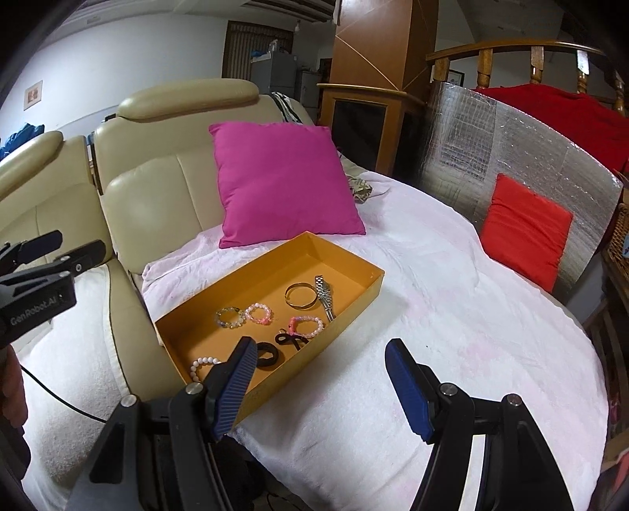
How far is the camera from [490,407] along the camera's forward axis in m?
0.063

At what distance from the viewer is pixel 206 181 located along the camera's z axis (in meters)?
0.574

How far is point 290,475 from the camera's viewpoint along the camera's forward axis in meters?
0.248

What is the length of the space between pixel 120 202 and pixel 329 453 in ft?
2.375

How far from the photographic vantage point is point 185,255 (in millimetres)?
544

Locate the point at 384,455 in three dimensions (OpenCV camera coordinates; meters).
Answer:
(0.090, 0.245, 0.255)

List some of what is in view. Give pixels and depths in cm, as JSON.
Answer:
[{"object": "magenta cushion", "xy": [283, 180], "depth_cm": 56.2}, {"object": "white-covered desk", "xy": [452, 315], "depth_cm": 45.3}]

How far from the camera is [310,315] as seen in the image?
427 mm

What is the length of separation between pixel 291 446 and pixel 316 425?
0.047 meters

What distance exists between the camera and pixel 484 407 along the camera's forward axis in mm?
64

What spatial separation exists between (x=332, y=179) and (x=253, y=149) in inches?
9.16

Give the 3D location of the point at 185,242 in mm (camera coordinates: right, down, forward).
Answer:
(-350, -89, 562)

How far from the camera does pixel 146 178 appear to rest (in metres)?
0.491

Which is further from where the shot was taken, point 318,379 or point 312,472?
point 318,379

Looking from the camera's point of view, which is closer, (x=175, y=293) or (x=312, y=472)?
(x=312, y=472)

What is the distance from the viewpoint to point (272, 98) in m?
0.821

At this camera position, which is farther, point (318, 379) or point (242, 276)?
point (242, 276)

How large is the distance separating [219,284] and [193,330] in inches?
3.87
